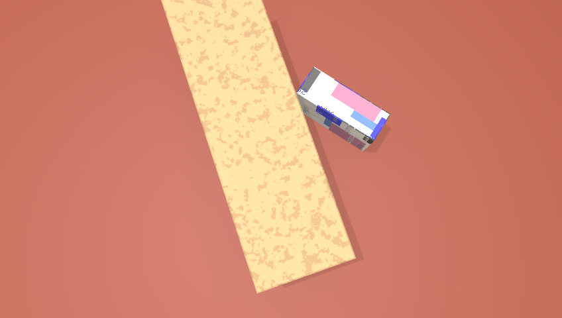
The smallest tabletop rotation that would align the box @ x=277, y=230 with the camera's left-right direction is 71 deg.
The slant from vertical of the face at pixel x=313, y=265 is 90 deg.
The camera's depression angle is 81 deg.
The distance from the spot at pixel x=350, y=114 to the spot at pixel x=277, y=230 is 9 centimeters.
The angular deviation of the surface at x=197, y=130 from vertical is 90 deg.
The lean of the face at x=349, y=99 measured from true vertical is 90 deg.
